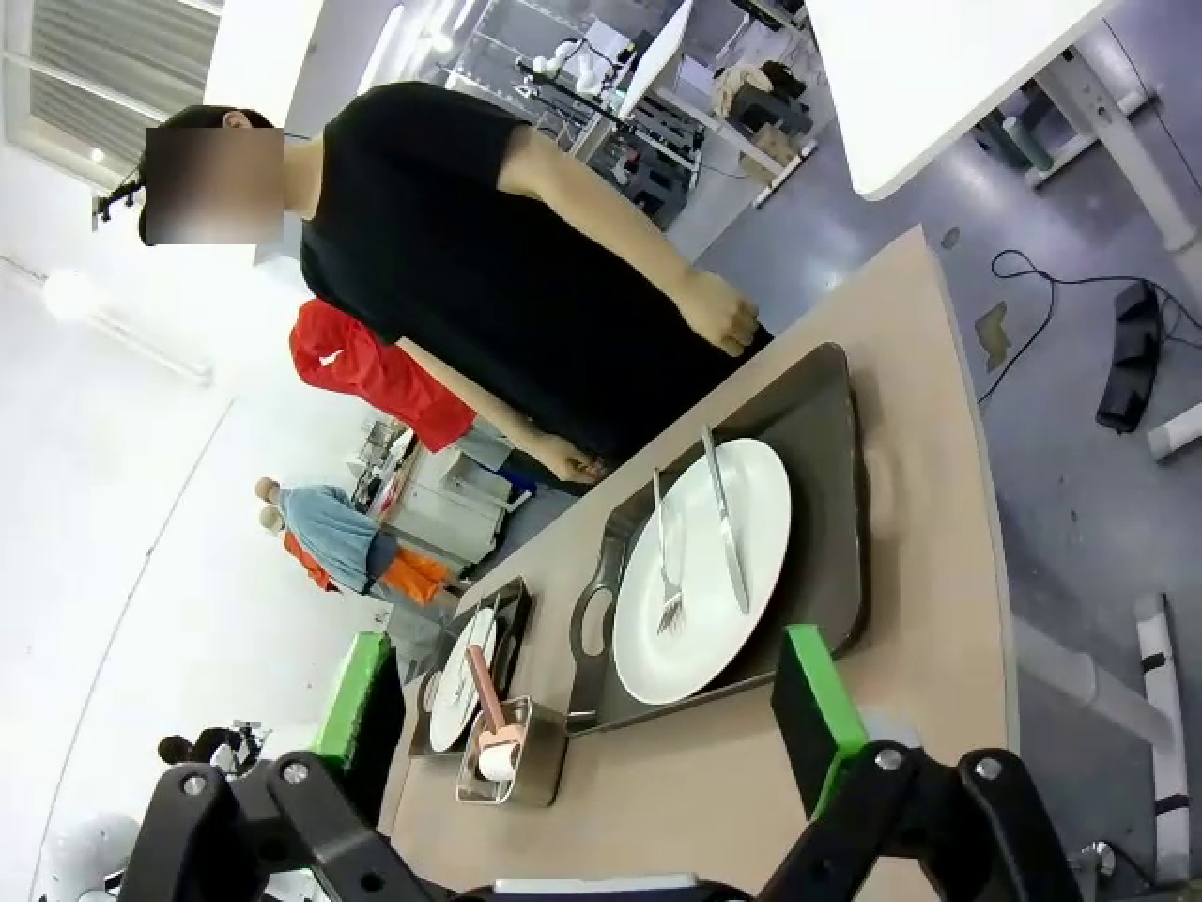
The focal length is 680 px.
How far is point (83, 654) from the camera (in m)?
3.42
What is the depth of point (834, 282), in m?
2.33
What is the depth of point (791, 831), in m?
0.39
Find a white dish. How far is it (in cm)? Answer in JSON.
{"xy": [669, 666], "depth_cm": 58.1}
